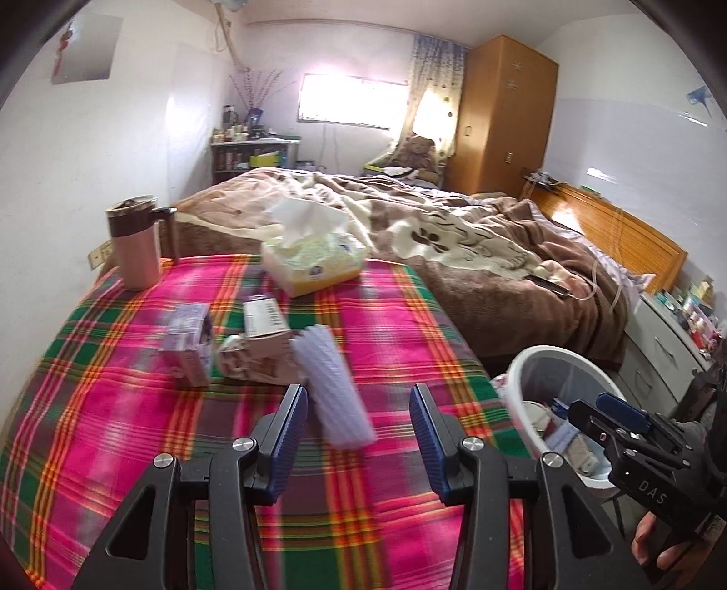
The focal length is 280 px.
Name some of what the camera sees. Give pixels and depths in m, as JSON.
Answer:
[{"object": "mug", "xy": [136, 248], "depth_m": 0.302}, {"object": "foam sleeve", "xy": [334, 386], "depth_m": 0.217}, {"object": "plaid cloth", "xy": [136, 409], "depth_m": 0.191}, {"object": "tissue box", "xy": [314, 261], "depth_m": 0.366}]

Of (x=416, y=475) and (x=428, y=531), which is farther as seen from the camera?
(x=416, y=475)

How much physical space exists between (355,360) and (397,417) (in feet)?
0.258

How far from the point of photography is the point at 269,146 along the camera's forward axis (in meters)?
2.016

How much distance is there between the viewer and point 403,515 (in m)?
0.166

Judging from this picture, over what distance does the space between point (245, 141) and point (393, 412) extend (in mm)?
2476

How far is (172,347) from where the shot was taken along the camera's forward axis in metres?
0.200

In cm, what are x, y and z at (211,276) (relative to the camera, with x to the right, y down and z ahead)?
(-23.0, -6.6, 38.7)

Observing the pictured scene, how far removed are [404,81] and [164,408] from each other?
115.77 inches

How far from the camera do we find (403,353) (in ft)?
1.026

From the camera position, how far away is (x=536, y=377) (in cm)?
37.5

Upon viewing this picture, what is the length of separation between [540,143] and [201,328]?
8.228ft

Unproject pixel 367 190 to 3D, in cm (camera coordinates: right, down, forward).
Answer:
(3.1, -59.2, 119.6)

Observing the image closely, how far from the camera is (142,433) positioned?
175 millimetres

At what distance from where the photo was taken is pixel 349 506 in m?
0.170

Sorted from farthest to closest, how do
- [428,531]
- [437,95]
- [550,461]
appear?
1. [437,95]
2. [428,531]
3. [550,461]

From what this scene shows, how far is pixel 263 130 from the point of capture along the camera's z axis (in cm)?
199.1

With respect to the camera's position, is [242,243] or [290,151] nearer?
[242,243]
